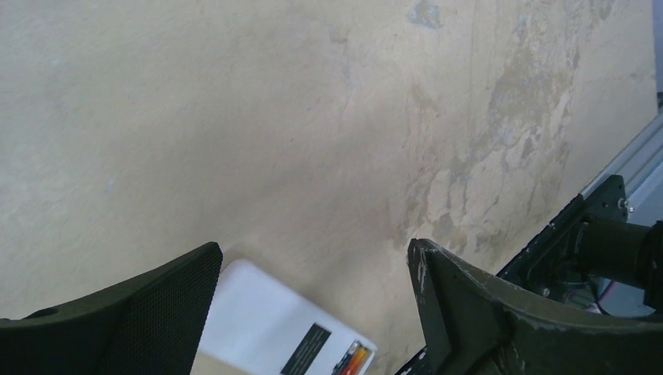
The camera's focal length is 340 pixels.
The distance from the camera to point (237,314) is 19 cm.
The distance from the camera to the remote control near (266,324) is 20 cm.
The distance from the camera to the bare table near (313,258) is 23 cm.
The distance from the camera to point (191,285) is 11 cm.
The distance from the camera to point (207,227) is 19 cm.
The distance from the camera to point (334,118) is 22 cm.
